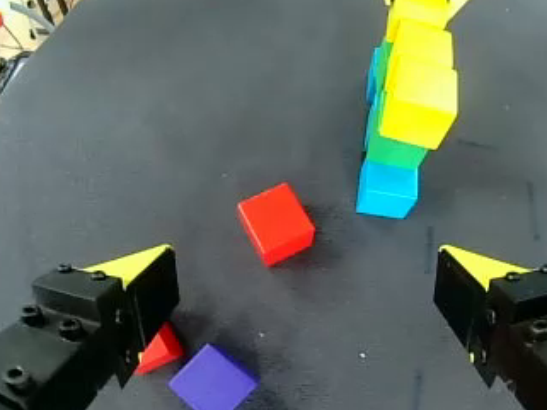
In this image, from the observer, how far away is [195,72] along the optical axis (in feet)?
0.89

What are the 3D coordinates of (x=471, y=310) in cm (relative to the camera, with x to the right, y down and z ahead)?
(5.0, 3.0, 8.2)

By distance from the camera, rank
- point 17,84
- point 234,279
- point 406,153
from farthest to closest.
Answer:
1. point 17,84
2. point 234,279
3. point 406,153

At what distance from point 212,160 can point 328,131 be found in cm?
8.1

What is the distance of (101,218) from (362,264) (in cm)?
16.5

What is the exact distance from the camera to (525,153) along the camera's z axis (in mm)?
225

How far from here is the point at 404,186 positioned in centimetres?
18.9

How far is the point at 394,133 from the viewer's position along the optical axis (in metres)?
0.16

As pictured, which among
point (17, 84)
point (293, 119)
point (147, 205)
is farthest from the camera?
point (17, 84)

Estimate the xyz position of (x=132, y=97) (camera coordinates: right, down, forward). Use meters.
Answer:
(-0.114, -0.079, 0.261)

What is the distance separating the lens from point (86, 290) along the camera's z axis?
0.237 feet

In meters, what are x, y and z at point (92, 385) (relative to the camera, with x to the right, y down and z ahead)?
(-0.039, 0.041, 0.064)

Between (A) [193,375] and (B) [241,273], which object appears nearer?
(A) [193,375]

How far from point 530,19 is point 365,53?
239 mm

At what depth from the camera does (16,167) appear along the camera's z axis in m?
0.24

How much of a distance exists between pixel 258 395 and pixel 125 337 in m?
0.12

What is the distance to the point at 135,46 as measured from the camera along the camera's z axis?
0.29m

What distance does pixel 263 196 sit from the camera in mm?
190

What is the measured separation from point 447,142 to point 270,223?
0.474 ft

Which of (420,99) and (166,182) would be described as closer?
(420,99)

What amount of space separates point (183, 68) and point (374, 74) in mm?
152

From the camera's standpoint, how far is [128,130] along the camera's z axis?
0.814 feet

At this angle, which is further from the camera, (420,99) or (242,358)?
(242,358)
